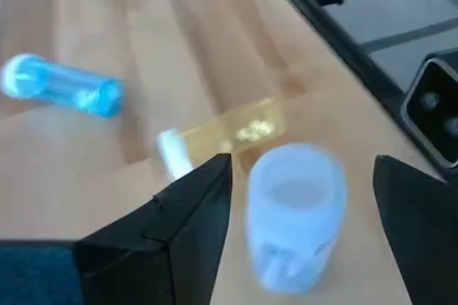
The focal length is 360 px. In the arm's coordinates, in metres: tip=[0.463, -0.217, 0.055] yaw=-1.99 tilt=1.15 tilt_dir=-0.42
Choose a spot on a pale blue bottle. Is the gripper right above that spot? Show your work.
Pale blue bottle: at (42, 80)
Where the gripper would land: (310, 172)
Offset right in the image ≈ -0.147 m
Offset up in the image ≈ 0.091 m
Image right, in the arm's axes = (cos(yaw), sin(yaw)) = (cos(-1.99), sin(-1.99)) = (-0.407, -0.913)
Image up, in the arm's axes = (-sin(yaw), cos(yaw)) = (0.913, -0.407)
Move = offset right × image right + offset up × image up = -0.147 × (-0.407, -0.913) + 0.091 × (0.913, -0.407) = (0.143, 0.097) m
Goal = tip + move = (0.463, -0.217) + (0.143, 0.097) = (0.606, -0.120) m
Length of the move = √(0.143² + 0.097²) = 0.173 m
Lined up (within 0.02 m)? 0.173 ≥ 0.02, so no
